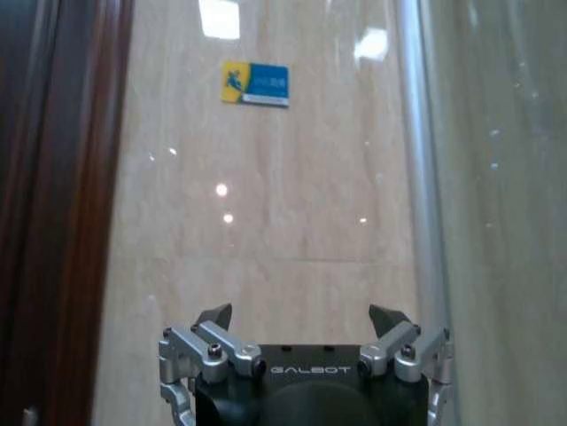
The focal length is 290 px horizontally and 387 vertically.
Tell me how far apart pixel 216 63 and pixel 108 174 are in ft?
0.70

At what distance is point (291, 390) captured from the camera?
111 mm

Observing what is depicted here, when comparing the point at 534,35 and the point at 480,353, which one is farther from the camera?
the point at 534,35

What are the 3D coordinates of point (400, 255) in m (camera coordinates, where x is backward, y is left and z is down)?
(-0.447, -0.177, 0.045)

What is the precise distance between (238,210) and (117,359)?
0.22 metres

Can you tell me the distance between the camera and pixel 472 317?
43.5 centimetres

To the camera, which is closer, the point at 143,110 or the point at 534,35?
the point at 143,110

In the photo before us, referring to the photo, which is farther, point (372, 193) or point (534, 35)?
point (534, 35)

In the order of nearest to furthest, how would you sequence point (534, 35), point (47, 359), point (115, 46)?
1. point (47, 359)
2. point (115, 46)
3. point (534, 35)

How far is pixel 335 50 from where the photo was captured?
505mm

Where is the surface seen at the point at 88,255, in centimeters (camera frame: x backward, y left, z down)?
(-39.5, 27.3, 4.0)

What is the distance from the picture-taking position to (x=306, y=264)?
0.43 m

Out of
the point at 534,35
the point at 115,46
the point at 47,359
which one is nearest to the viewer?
the point at 47,359

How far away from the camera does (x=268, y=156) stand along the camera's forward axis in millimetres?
456

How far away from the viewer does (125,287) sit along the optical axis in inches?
15.84

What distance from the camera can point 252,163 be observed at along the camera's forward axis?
0.45 meters

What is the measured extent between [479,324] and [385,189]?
0.682 ft

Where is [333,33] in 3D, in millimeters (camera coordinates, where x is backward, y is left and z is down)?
(-511, -84, -243)

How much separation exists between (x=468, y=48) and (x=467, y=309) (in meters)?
0.39

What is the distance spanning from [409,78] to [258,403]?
1.643 feet

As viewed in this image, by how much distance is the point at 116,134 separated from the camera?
43.1 centimetres

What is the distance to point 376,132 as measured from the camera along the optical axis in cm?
48.3

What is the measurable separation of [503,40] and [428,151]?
316 millimetres
